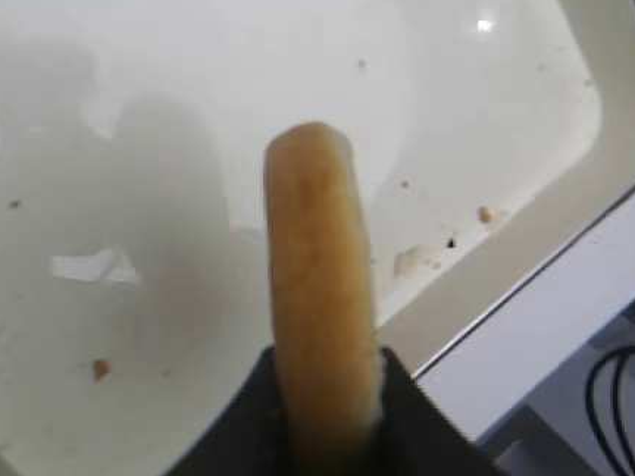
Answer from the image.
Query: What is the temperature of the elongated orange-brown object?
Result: The temperature of the object cannot be determined from the photo.
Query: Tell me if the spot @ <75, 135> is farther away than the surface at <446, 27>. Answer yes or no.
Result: No
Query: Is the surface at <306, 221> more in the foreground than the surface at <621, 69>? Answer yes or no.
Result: Yes
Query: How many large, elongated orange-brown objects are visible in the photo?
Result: There is one such object visible.
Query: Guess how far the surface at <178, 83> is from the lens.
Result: Around 21.4 cm.
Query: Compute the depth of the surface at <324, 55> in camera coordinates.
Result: Roughly 22.8 cm from the viewpoint.
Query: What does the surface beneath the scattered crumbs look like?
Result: It is a pale, shiny surface with a raised edge, resembling a tray.
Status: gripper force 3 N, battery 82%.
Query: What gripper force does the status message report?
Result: The reported gripper force is 3 N.
